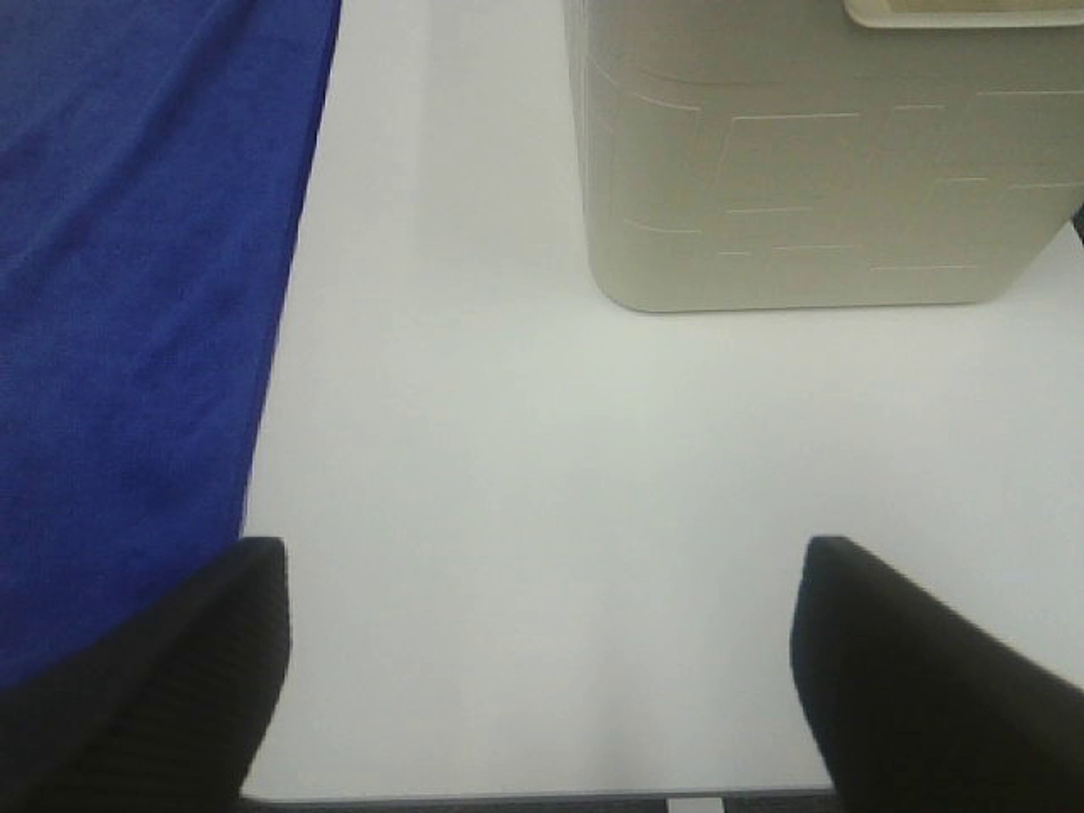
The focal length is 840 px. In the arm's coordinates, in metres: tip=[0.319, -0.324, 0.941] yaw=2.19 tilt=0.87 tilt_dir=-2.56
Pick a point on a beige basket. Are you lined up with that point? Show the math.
Beige basket: at (813, 188)
Spot straight below the gripper: (500, 747)
Error right in the picture: about 0.121 m
Error up in the picture: about 0.200 m
Picture right, in the arm's axes = (cos(yaw), sin(yaw)) = (cos(2.19), sin(2.19)) = (-0.580, 0.814)
Picture up, in the arm's axes = (-sin(yaw), cos(yaw)) = (-0.814, -0.580)
Move = error right * picture right + error up * picture up = 0.121 * (-0.580, 0.814) + 0.200 * (-0.814, -0.580) = (-0.233, -0.018) m
Target = tip + move = (0.319, -0.324) + (-0.233, -0.018) = (0.086, -0.342) m
Distance to move = sqrt((-0.233)^2 + (-0.018)^2) = 0.234 m
Lined up (within 0.02 m)? 0.234 >= 0.02, so no
